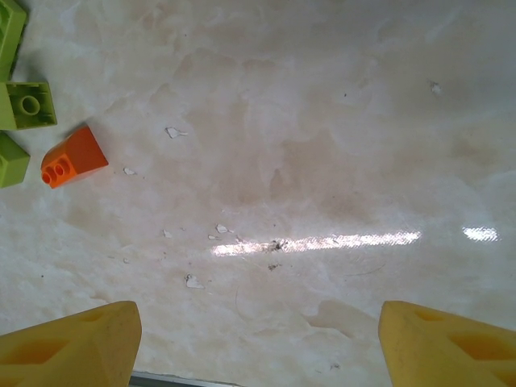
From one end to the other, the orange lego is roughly 4.3 centimeters.
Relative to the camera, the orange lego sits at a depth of 21.5 centimeters.
